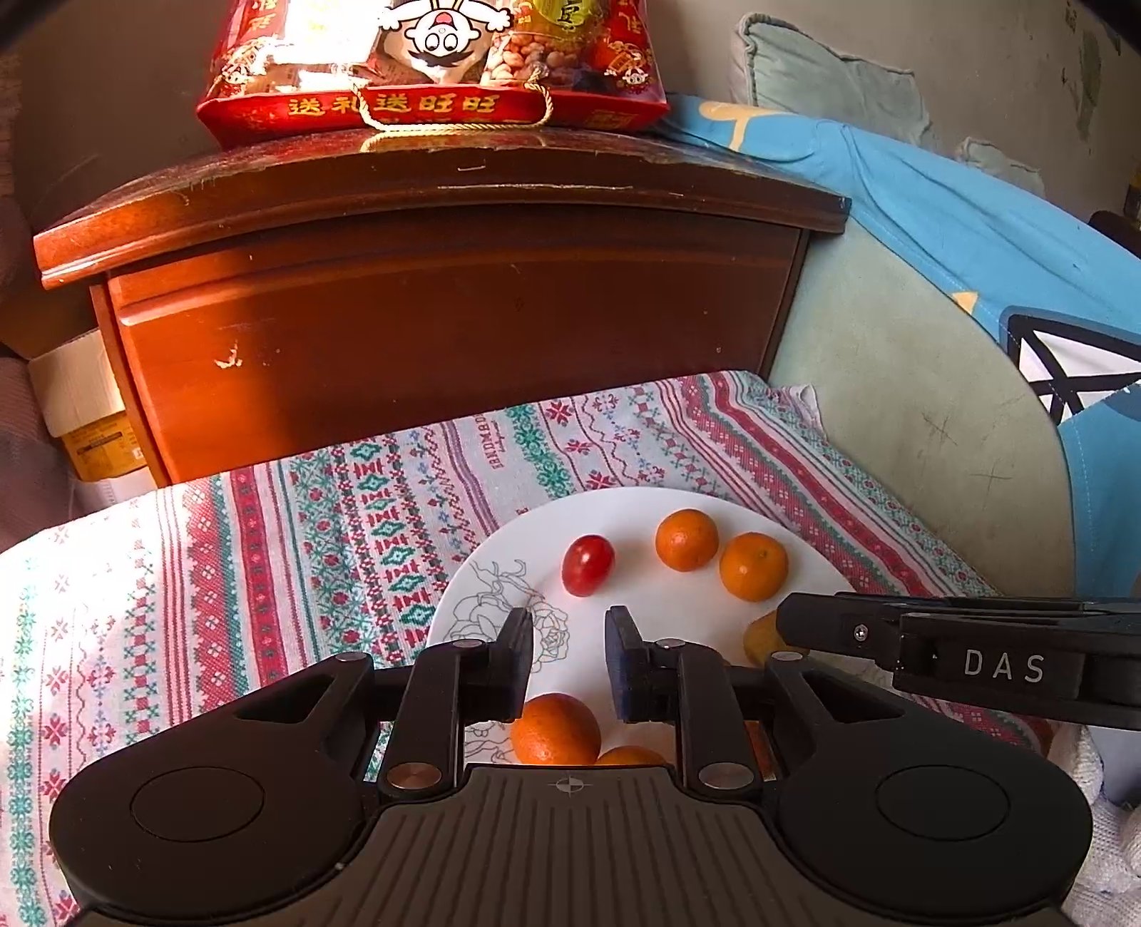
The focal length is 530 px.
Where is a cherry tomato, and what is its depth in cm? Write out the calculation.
Location: (587, 565)
Endpoints: (570, 593), (603, 537)
Apparent size = sqrt((603 - 570)^2 + (593 - 537)^2) = 65 px
Real size ≈ 2.8 cm
Depth = focal length * real size / apparent size = 530 * 2.8 / 65 = 22.8 cm
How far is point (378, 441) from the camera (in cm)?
27.1
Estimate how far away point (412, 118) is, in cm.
35.4
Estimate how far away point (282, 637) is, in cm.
19.6
